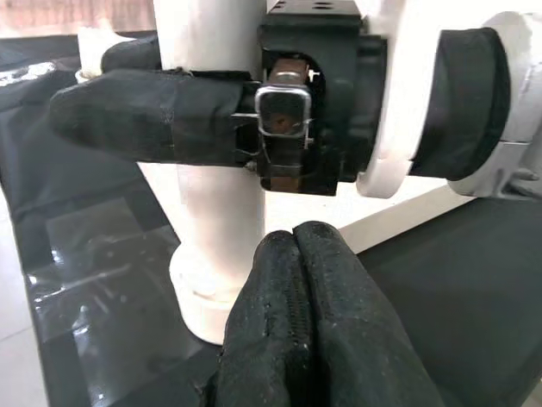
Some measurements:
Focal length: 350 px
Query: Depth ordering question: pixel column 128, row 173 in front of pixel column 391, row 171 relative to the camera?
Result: No.
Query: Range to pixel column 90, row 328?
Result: The camera is separated from pixel column 90, row 328 by 6.6 inches.
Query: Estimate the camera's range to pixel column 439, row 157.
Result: From where the picture was taken, pixel column 439, row 157 is about 3.4 inches away.
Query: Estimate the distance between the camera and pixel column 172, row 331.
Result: The distance between the camera and pixel column 172, row 331 comes out to 6.7 inches.
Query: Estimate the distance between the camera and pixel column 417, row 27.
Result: Relative to the camera, pixel column 417, row 27 sits at a depth of 2.8 inches.
